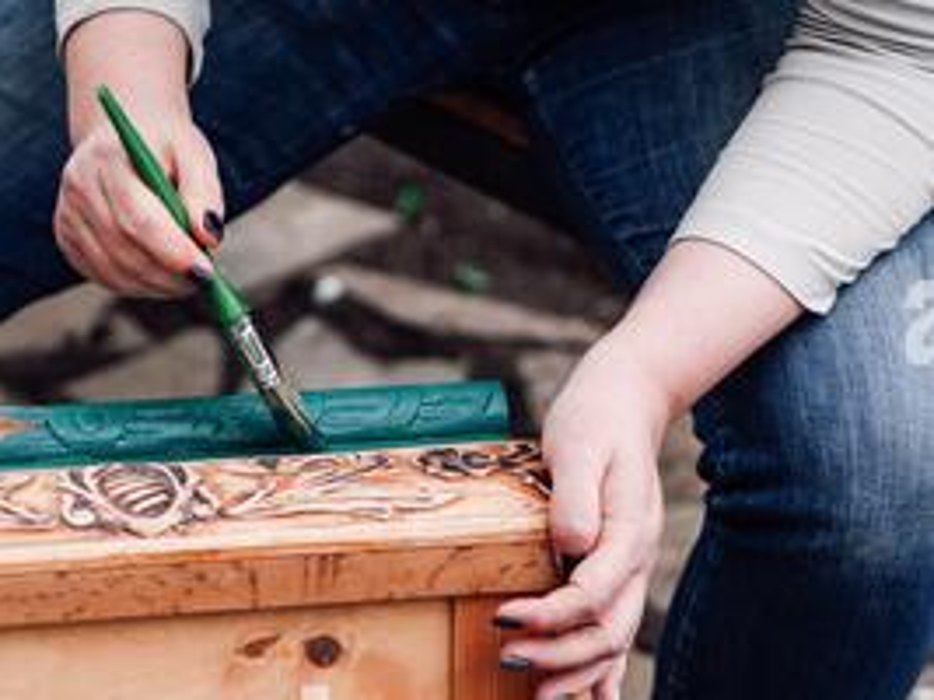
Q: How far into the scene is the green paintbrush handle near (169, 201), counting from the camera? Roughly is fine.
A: approximately 1.7 m
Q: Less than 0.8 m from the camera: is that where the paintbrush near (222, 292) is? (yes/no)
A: no
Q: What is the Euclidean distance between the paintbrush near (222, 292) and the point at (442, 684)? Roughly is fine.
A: approximately 0.2 m
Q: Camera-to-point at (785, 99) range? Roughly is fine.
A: approximately 1.8 m
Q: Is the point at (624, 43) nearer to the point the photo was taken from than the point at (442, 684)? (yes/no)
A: no
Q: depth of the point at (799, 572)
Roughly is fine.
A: approximately 1.8 m
